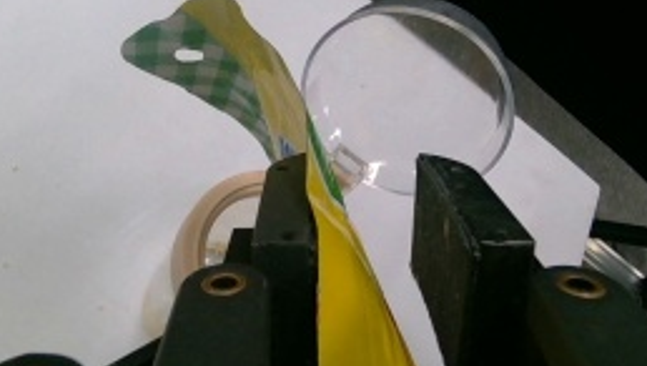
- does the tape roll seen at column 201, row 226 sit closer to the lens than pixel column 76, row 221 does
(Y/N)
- Y.
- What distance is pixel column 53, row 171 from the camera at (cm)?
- Approx. 28.0 centimetres.
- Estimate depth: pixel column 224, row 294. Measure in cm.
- Approx. 7.1 centimetres.
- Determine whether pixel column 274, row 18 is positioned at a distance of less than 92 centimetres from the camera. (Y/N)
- Y.
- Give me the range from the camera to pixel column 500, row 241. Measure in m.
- Approx. 0.076 metres.
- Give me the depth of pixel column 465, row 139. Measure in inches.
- Approx. 8.0 inches.
